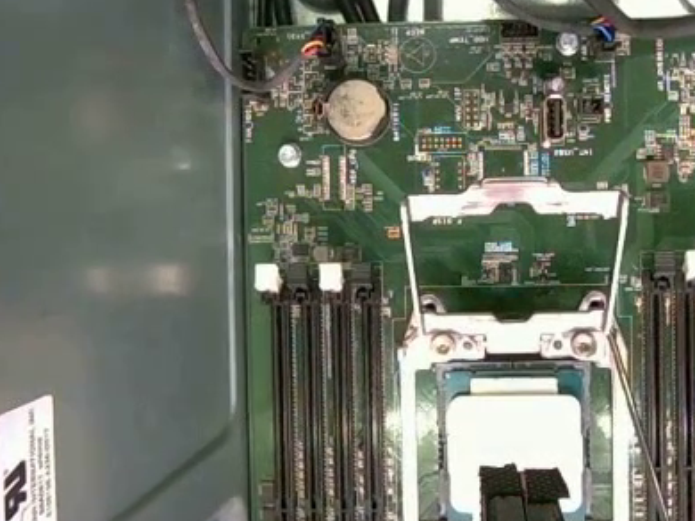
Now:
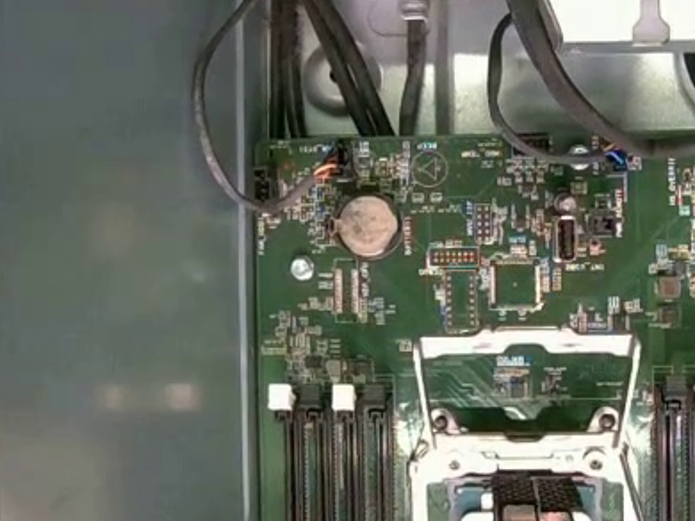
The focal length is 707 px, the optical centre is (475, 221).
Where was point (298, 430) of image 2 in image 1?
[285, 315]
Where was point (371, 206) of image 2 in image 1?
[359, 89]
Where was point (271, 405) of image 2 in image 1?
[258, 286]
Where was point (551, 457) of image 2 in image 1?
[540, 341]
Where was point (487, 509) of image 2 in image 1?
[476, 398]
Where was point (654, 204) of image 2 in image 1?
[643, 89]
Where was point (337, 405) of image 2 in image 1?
[325, 285]
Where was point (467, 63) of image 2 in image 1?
out of view
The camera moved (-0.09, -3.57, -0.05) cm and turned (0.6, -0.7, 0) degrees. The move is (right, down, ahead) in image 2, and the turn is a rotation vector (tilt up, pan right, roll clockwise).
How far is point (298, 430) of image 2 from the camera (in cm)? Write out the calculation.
Match in image 1: (285, 315)
Lens distortion: small
Without the rotation = (285, 315) rotated by (-0.6, 0.7, 0) degrees = (294, 322)
Disparity in y = 322 - 430 = -108 px
Pixels from centre = 322 - 221 = 101 px
Depth = (focal length * move down - pixels from centre * move ahead) / disparity = (707 * (-3.57) - 101 * (-0.05)) / (-108) = (-2523.99 - (-5.05)) / (-108) = -2518.94 / (-108) = 23.3 cm
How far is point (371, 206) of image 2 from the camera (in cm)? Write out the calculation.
Match in image 1: (359, 89)
Lens distortion: small
Without the rotation = (359, 89) rotated by (-0.6, 0.7, 0) degrees = (368, 97)
Disparity in y = 97 - 206 = -109 px
Pixels from centre = 97 - 221 = -124 px
Depth = (focal length * move down - pixels from centre * move ahead) / disparity = (707 * (-3.57) - (-124) * (-0.05)) / (-109) = (-2523.99 - 6.2) / (-109) = -2530.19 / (-109) = 23.2 cm
